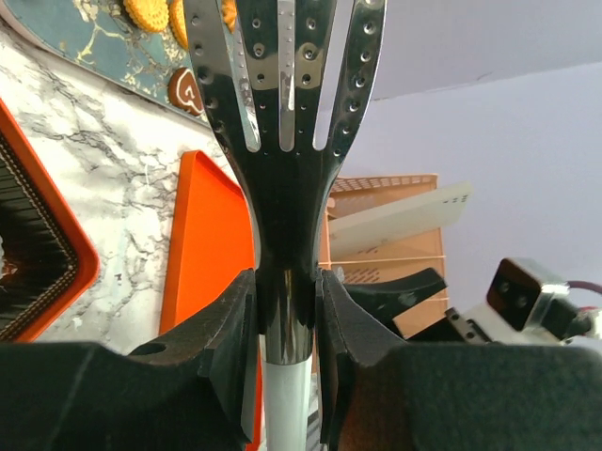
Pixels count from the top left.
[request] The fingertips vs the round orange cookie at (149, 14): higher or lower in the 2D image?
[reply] The fingertips are lower in the 2D image.
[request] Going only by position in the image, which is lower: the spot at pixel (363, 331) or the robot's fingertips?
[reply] The spot at pixel (363, 331) is lower in the image.
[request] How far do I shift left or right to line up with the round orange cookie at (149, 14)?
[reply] My estimate is 12.3 centimetres to the left.
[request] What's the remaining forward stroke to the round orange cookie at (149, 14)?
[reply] 25.5 centimetres from the fingertips.
